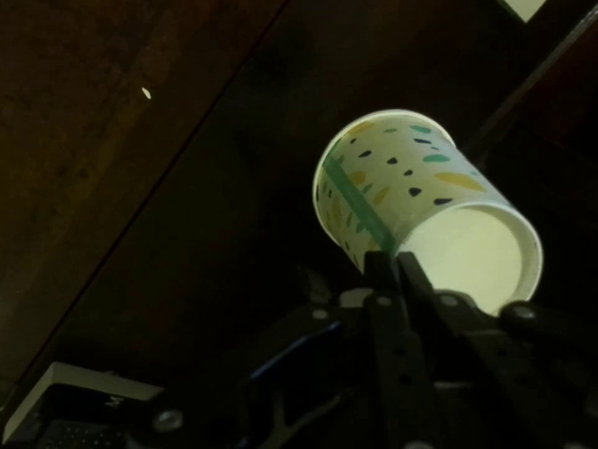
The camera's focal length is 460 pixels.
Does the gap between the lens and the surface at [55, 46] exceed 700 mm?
nope
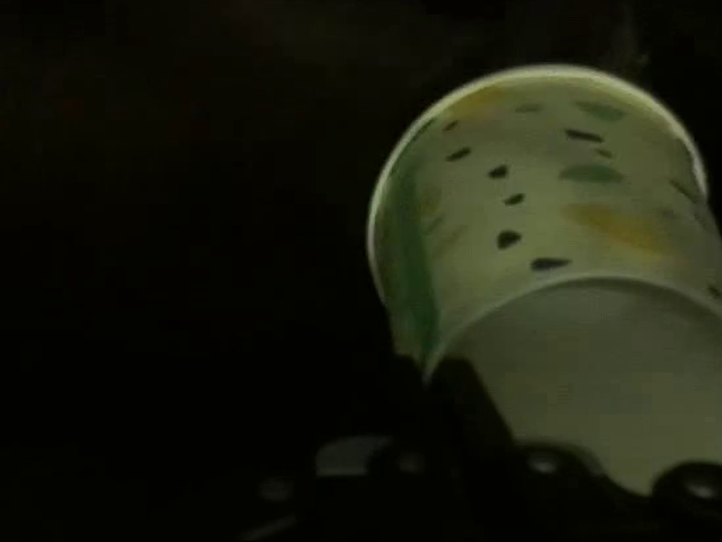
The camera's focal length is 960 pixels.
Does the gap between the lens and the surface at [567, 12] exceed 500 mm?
nope
